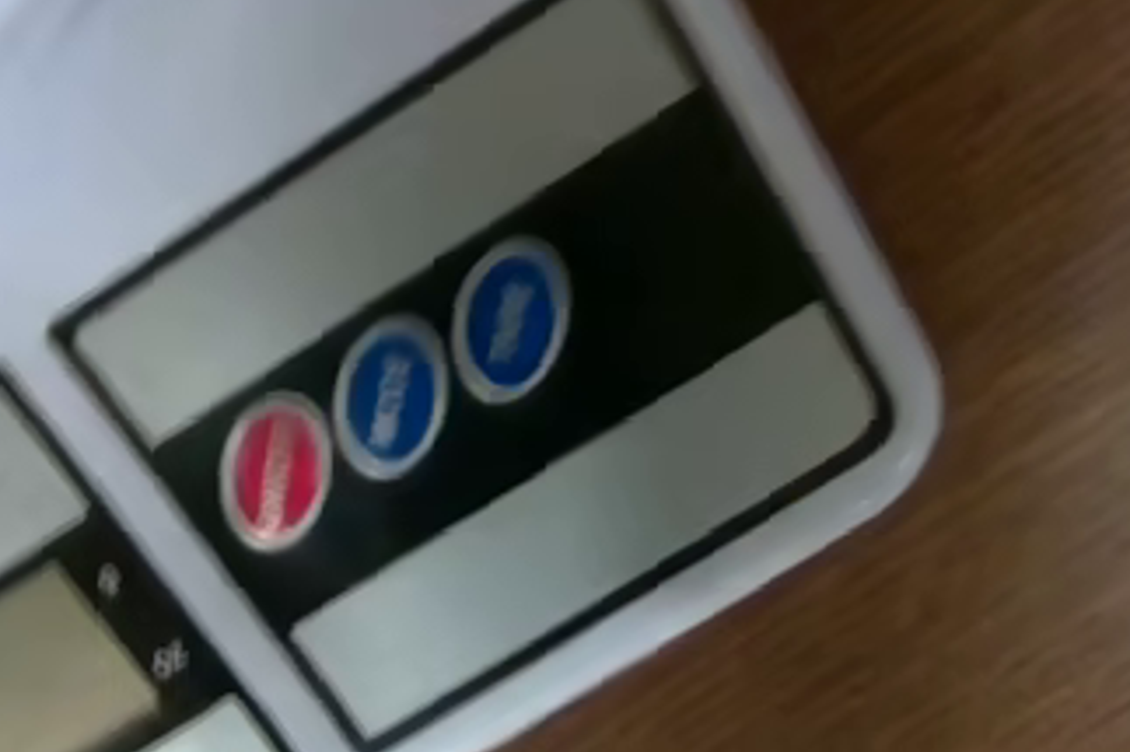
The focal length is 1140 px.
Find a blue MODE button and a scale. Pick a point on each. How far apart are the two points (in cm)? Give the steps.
Blue MODE button: at (512, 313), depth ≈ 11.2 cm
Scale: at (75, 491), depth ≈ 11.6 cm
Offset in the image plane ≈ 4.8 cm
Depth offset = 11.6 - 11.2 = 0.4 cm
Total distance = √(offset in the image plane² + depth offset²) = √(4.8² + 0.4²) = 4.8 cm
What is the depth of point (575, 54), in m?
0.107
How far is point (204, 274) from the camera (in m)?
0.111
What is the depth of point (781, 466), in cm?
11.7
